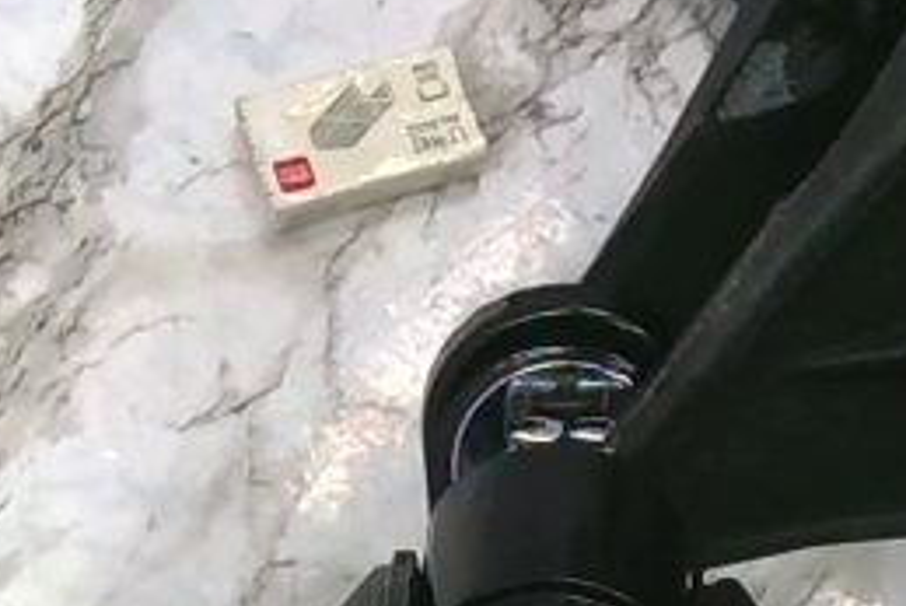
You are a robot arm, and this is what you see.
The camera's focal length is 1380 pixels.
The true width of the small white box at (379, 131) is 1.3 inches.
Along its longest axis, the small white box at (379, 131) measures 2.1 inches.
